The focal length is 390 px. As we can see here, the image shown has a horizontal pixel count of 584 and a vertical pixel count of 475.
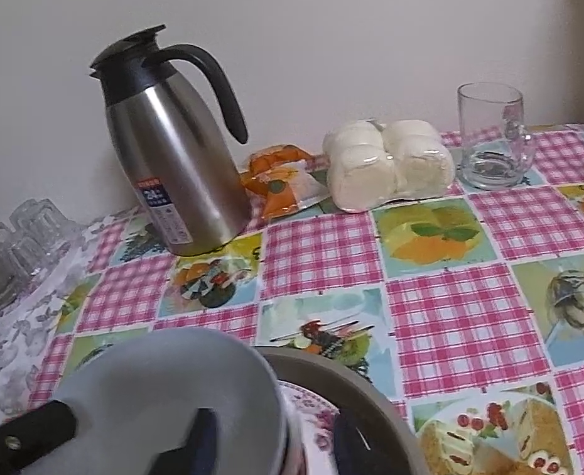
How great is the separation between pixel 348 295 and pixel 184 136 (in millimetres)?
243

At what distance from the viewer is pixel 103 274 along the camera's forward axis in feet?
1.662

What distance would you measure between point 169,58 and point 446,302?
36.1cm

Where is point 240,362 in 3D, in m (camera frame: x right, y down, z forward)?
(-0.021, 0.051, 0.151)

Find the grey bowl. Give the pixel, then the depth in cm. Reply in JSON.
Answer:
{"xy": [163, 403], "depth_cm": 15.2}

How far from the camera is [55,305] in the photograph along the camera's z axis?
488mm

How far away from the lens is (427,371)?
0.270m

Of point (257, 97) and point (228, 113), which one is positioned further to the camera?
point (257, 97)

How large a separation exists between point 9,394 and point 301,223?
0.432m

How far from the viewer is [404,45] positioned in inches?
20.15

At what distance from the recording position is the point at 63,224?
60.6cm

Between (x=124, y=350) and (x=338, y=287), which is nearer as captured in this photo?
(x=124, y=350)

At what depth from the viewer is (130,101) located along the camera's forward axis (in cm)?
37.5

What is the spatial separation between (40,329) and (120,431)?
0.420 meters

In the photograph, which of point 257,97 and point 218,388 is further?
point 257,97

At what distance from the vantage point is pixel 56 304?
48.9cm

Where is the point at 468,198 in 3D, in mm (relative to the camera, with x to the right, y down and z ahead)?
(206, -54, 422)

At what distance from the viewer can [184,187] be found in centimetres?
42.2

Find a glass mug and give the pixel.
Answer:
(493, 139)
